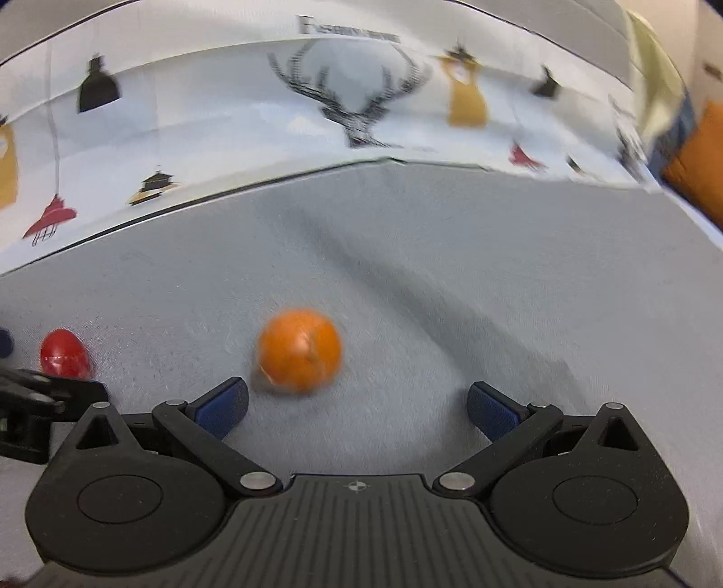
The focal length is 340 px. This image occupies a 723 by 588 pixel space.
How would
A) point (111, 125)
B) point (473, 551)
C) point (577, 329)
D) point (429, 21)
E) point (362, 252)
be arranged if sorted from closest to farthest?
point (473, 551), point (577, 329), point (362, 252), point (111, 125), point (429, 21)

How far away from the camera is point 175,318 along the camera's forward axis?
0.160 meters

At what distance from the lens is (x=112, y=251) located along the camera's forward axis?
0.653 ft

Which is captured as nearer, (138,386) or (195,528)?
(195,528)

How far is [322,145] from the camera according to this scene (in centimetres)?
33.3

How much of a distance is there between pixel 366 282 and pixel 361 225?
58 mm

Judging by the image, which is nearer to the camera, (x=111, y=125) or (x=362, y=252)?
(x=362, y=252)

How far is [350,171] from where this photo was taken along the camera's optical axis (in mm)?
291

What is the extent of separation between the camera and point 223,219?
0.749ft

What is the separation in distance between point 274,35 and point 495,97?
0.992 ft

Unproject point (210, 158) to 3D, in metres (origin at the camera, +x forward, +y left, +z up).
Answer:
(0.297, 0.151, 0.147)

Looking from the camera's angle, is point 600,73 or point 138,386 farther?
point 600,73

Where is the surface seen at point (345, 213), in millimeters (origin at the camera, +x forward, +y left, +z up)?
(236, 10, 64)

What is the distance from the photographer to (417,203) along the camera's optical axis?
0.833ft

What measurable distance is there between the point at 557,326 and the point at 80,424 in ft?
0.691

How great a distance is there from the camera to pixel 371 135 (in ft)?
1.179

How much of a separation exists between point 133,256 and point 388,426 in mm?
199

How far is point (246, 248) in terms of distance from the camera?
0.205 metres

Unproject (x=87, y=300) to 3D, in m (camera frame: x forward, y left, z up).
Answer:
(0.163, 0.173, 0.002)

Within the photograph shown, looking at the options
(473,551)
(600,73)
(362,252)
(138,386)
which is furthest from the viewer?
(600,73)

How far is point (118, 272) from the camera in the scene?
0.601 ft

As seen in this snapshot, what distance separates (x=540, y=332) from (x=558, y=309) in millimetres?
30

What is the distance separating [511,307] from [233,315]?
14.7 cm
